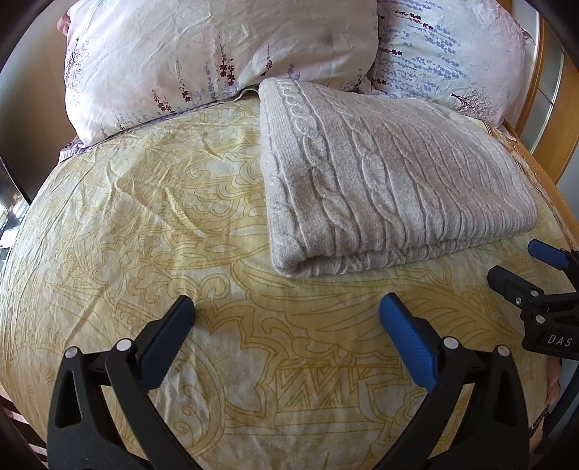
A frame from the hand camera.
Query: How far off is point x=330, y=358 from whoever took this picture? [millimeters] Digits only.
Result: 96
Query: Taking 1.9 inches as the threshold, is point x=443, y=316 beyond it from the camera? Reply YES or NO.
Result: YES
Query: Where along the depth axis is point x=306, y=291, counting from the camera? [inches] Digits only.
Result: 4.6
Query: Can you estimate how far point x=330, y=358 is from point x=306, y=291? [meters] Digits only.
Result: 0.038
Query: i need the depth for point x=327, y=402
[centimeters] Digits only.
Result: 8.2
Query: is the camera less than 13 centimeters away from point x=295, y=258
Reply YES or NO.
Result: YES
